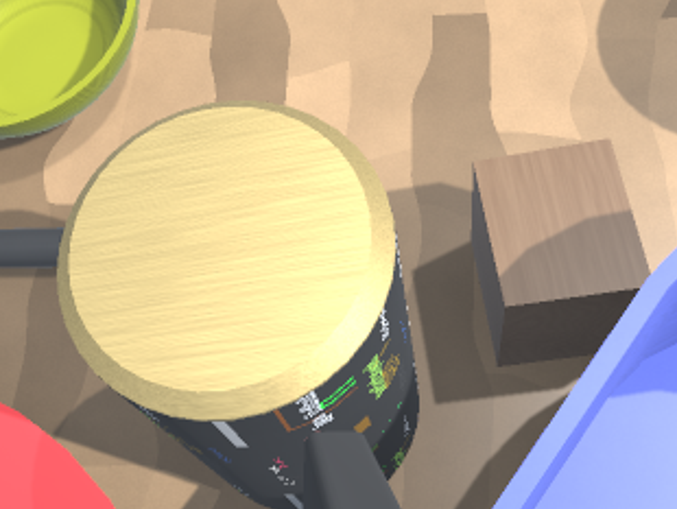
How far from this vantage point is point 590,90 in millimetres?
315

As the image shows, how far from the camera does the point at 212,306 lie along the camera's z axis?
0.167m

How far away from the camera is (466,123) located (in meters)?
0.315

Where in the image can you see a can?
(245, 291)

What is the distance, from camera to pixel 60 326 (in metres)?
0.303

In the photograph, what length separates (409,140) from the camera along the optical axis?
1.034ft

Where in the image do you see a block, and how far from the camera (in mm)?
(553, 250), 240 mm

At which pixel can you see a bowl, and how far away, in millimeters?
[18, 25], 351 millimeters

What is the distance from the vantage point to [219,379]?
0.530ft

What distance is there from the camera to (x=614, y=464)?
266mm

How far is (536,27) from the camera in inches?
12.87
